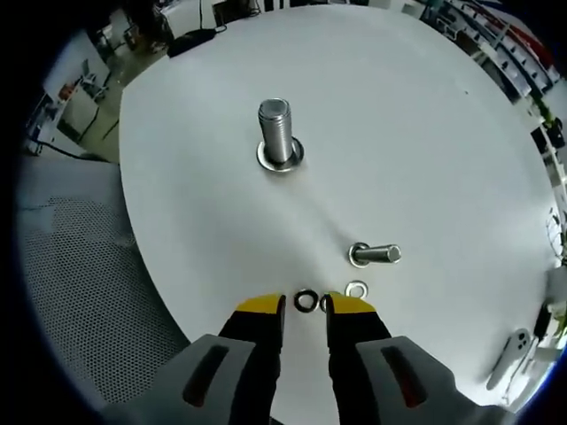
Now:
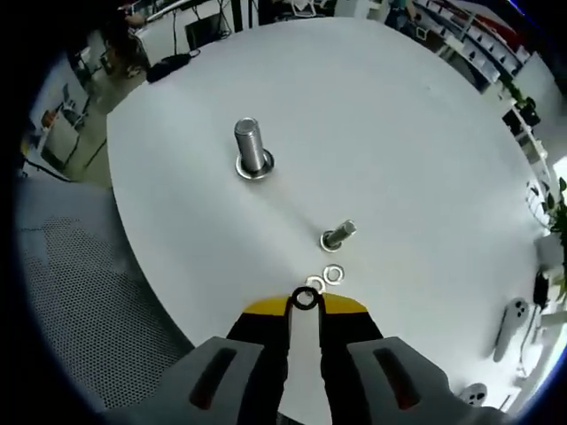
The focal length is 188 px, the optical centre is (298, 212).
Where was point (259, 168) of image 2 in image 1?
[285, 160]
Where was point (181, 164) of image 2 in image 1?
[195, 146]
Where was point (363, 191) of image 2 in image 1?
[400, 199]
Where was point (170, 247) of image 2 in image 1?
[176, 239]
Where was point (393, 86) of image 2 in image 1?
[434, 85]
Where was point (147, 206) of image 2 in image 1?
[155, 190]
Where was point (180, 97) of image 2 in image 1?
[201, 73]
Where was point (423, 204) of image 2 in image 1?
[457, 221]
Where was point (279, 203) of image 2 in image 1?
[305, 202]
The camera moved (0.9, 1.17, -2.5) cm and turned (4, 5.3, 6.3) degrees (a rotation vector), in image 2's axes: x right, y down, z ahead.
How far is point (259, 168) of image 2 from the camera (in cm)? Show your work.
In image 1: (285, 160)
Lens distortion: small
Without the rotation = (285, 160) rotated by (-4, -5.3, -6.3) degrees = (263, 176)
Parallax in y = 176 − 168 = 8 px, too small to triangulate
Depth ≈ 16.6 cm
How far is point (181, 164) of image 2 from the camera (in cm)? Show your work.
In image 1: (195, 146)
Lens distortion: too large to triangulate
Depth ≈ 18.3 cm
